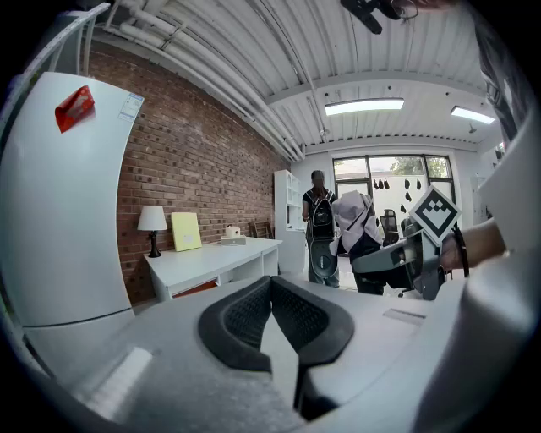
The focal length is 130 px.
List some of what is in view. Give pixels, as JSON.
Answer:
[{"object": "white fridge", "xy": [67, 195]}]

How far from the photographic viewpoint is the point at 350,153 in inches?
115.52

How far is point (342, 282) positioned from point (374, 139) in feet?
11.395

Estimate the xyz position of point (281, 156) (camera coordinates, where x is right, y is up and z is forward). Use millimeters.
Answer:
(251, 1421, 2958)

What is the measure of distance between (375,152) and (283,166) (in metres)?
2.586

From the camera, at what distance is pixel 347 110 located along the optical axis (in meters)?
1.427

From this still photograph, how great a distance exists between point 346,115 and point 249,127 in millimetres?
1922

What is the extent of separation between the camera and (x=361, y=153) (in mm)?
2854

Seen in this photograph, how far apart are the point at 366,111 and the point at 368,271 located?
3.088 m

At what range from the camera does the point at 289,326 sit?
78 mm

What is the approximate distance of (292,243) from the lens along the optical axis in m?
2.291

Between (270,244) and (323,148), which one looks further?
(323,148)

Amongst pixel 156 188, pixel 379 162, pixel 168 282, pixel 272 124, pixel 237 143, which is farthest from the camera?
pixel 379 162

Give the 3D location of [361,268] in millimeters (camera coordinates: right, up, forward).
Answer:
(149, -89, 175)

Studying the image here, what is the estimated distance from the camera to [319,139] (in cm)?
296.7

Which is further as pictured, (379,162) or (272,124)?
(379,162)

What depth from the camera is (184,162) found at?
103.1 centimetres

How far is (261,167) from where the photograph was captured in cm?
221.3
